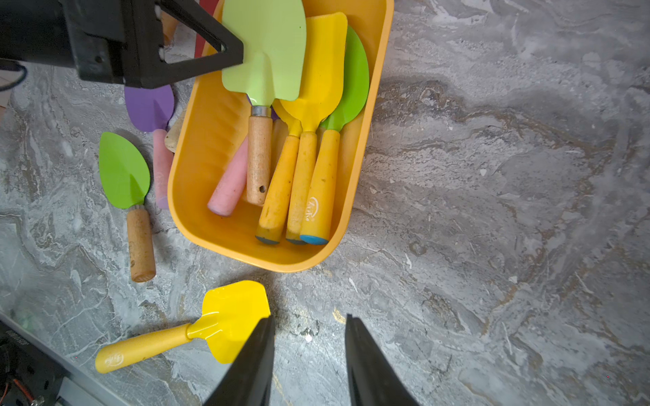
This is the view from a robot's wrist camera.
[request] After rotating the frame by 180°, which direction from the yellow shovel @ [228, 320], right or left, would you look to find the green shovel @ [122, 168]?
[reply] right
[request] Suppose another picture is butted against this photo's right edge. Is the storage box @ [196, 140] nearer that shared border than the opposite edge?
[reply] no
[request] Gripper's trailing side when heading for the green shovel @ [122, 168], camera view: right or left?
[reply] right
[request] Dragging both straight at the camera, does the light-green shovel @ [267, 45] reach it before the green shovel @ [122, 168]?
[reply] yes
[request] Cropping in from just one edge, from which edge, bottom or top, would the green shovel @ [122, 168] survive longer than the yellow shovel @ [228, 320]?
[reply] bottom
